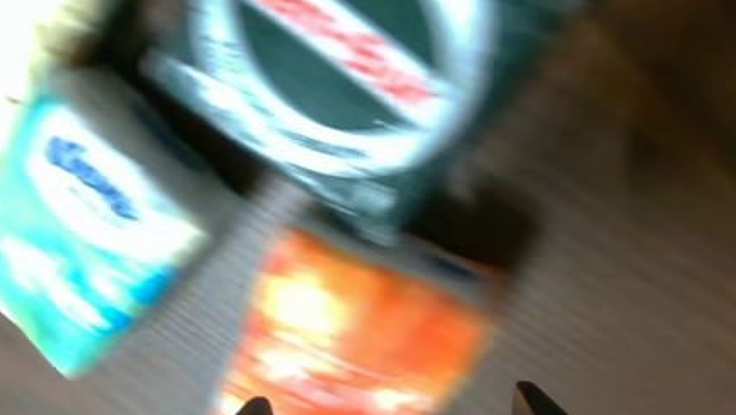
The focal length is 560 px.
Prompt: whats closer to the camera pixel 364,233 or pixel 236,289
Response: Pixel 364,233.

